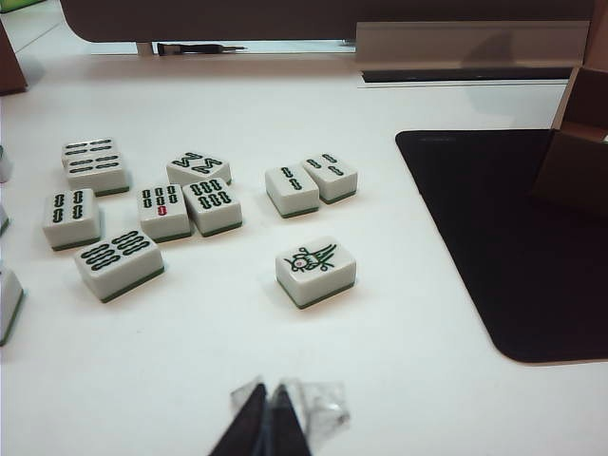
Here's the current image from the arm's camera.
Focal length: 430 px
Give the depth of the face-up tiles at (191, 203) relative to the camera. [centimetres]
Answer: Its depth is about 32.0 centimetres.
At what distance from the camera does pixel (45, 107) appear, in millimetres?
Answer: Depth: 511 millimetres.
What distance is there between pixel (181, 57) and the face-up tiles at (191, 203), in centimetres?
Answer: Looks like 44.2 centimetres.
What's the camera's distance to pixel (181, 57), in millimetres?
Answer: Estimated at 669 millimetres.
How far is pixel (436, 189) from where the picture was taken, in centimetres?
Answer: Around 37.5 centimetres.
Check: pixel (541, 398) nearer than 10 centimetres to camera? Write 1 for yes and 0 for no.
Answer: 0
